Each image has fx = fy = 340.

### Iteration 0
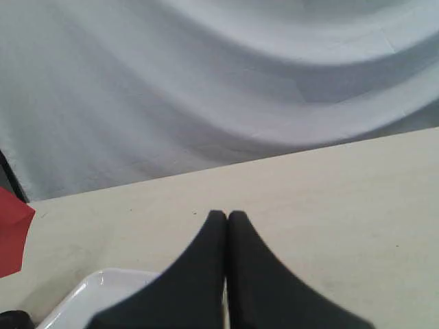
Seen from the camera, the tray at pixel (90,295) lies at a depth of 427 mm.
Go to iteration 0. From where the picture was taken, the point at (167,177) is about 704 mm away.

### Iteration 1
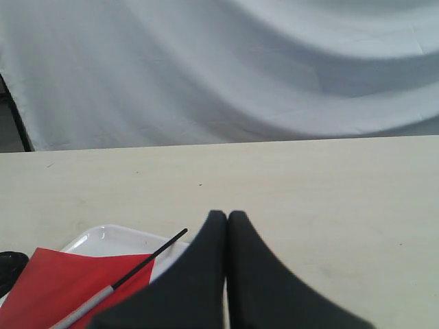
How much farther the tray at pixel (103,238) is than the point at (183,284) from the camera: 377 mm.
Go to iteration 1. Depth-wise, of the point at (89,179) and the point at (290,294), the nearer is the point at (290,294).
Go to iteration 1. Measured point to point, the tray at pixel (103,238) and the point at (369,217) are 356 mm apart.
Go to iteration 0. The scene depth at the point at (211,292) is 68 mm.
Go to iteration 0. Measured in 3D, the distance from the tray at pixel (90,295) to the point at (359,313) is 313 mm.
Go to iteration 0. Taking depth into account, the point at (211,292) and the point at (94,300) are 413 mm apart.
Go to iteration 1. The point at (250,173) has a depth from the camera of 584 mm.
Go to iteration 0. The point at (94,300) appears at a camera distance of 420 mm.
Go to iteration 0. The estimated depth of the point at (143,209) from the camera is 602 mm.
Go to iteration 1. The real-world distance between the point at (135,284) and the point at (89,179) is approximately 281 mm.
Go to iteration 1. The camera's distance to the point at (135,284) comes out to 375 mm.
